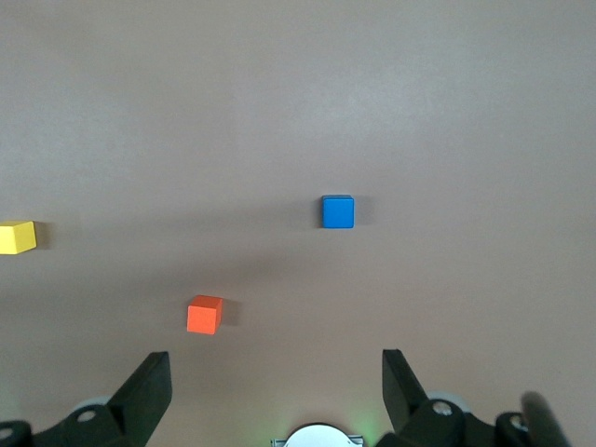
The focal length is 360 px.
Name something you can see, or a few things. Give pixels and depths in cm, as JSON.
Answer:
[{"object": "orange-red cube", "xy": [203, 314], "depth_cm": 62.7}]

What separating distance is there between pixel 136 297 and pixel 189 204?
0.211m

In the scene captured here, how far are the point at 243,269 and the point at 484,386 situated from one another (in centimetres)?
51.9

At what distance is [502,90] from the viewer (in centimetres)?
58.4

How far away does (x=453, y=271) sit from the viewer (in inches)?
25.55

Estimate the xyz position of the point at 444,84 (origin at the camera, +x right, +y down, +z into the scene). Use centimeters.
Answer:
(23.6, -23.0, 58.5)

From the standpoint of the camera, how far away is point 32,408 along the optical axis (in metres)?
0.732

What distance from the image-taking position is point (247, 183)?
2.062 ft

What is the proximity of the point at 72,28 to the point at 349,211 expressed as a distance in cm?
54.4

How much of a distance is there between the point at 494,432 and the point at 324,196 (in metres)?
0.540

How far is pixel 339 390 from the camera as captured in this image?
70.4 cm

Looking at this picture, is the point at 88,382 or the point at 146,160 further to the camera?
the point at 88,382

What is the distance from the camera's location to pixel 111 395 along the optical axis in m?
0.721

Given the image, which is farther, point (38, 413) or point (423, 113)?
point (38, 413)

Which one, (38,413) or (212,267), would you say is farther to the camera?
(38,413)

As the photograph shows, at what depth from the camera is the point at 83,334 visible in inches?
27.42

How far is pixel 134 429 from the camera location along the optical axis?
0.118 metres

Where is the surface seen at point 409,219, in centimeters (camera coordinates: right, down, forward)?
(19.1, -1.0, 63.2)
